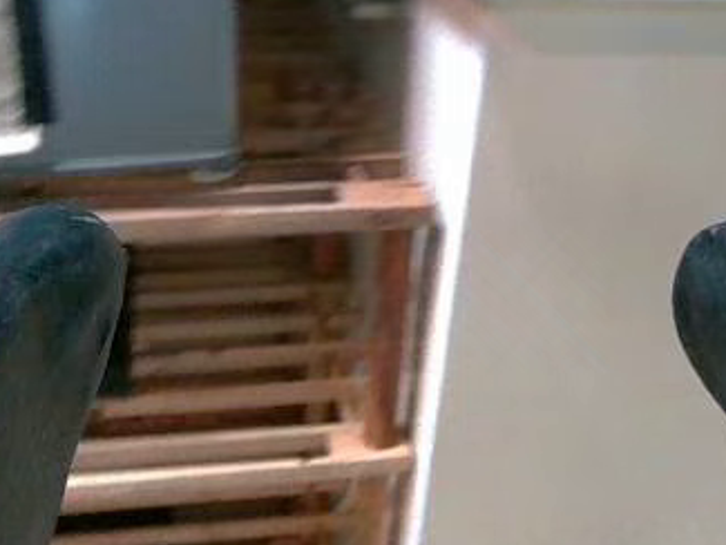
Of point (434,70) and point (450,490), which is a longer way from the camera?
a) point (450,490) b) point (434,70)
a) point (450,490)
Of point (65,262) and point (54,70), which is a longer way from the camera?
a) point (65,262) b) point (54,70)
b) point (54,70)
how far away is point (590,77) from the camera in this shot
a) 18 in b) 37 in
a) 18 in
